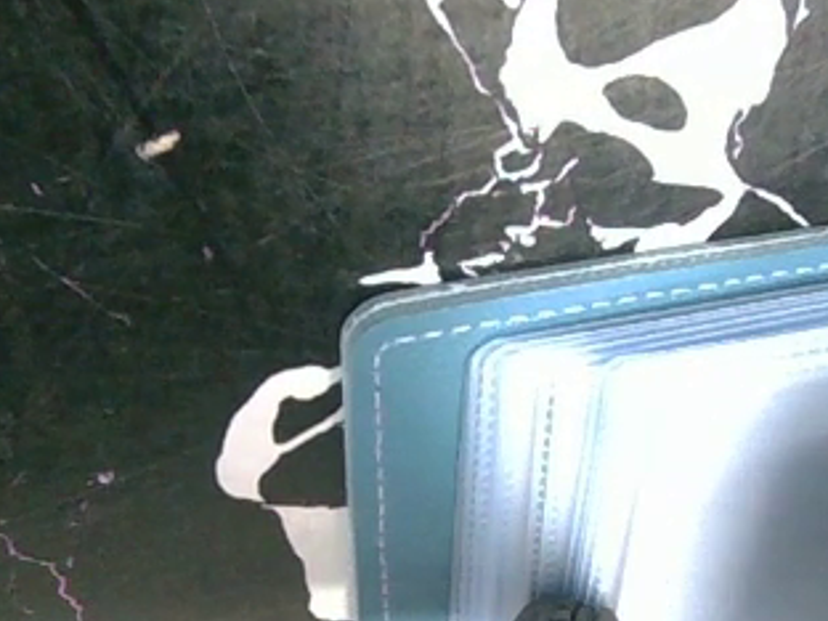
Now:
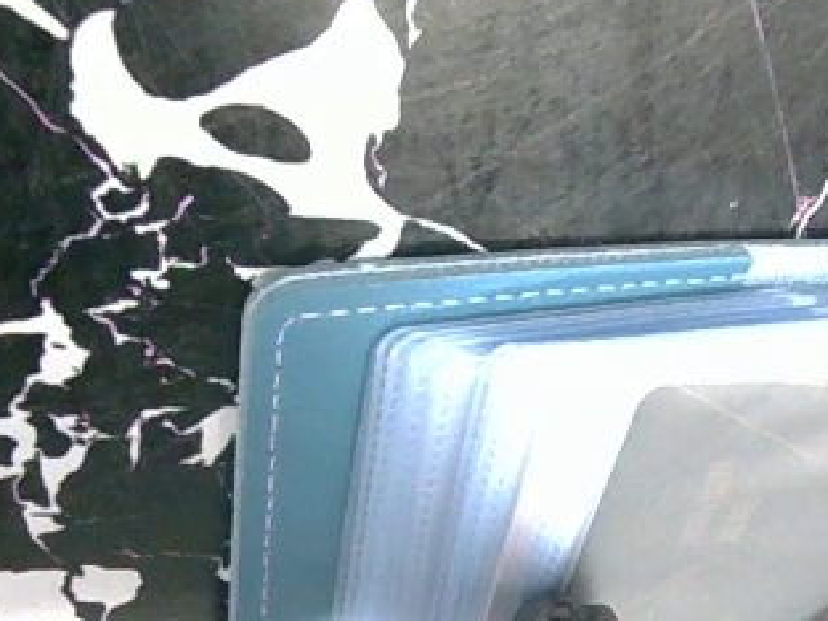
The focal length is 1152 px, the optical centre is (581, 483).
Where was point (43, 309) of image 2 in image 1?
[424, 259]
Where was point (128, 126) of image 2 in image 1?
[543, 91]
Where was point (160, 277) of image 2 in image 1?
[529, 234]
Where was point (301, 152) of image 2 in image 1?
[677, 121]
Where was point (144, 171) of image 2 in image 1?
[544, 134]
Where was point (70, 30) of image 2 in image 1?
out of view
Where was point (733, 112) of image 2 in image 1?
out of view
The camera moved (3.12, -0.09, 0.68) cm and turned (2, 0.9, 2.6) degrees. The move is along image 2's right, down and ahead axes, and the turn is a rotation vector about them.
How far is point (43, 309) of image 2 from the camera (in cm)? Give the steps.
Same point in image 1: (424, 259)
Lens distortion: small
With the camera's turn undone = (424, 259) rotated by (-2, -0.9, -2.6) degrees = (397, 308)
Shift in x = 397 - 43 = 354 px
Pixels from centre = 397 - 581 = -184 px
Depth = (focal length * move right - pixels from centre * move ahead) / shift = (1152 * 3.12 - (-184) * 0.68) / 354 = (3594.24 - (-125.12)) / 354 = 3719.36 / 354 = 10.5 cm
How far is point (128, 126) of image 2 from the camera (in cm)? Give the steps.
Same point in image 1: (543, 91)
Lens distortion: small
With the camera's turn undone = (543, 91) rotated by (-2, -0.9, -2.6) degrees = (509, 138)
Shift in x = 509 - 128 = 381 px
Pixels from centre = 509 - 581 = -72 px
Depth = (focal length * move right - pixels from centre * move ahead) / shift = (1152 * 3.12 - (-72) * 0.68) / 381 = (3594.24 - (-48.96)) / 381 = 3643.2 / 381 = 9.6 cm
